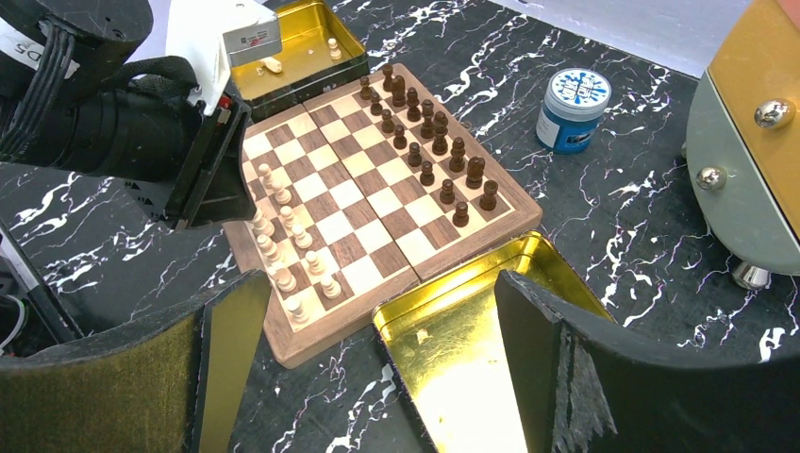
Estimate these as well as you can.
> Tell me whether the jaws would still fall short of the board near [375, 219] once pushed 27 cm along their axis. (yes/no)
No
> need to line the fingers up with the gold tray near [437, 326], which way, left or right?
Right
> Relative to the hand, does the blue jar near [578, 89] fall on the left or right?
Right
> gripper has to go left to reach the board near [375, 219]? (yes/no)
Yes
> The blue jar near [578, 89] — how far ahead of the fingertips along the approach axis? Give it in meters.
About 0.305 m
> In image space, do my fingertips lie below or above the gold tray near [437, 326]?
Above
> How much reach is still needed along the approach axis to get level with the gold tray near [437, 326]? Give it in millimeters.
About 91 mm
